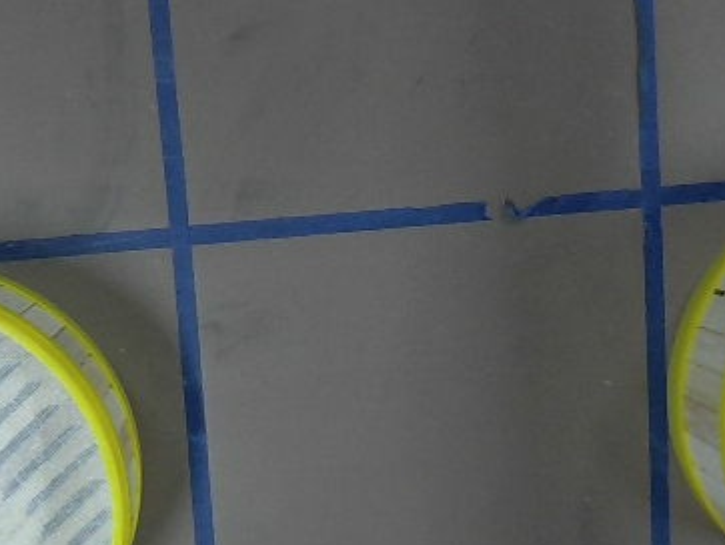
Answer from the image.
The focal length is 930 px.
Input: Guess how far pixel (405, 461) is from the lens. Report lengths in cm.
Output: 48
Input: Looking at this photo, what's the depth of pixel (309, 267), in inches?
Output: 18
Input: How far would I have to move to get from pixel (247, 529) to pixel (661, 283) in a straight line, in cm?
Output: 25
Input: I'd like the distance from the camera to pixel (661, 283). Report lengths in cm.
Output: 49
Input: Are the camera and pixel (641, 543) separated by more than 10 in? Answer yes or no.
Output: Yes.
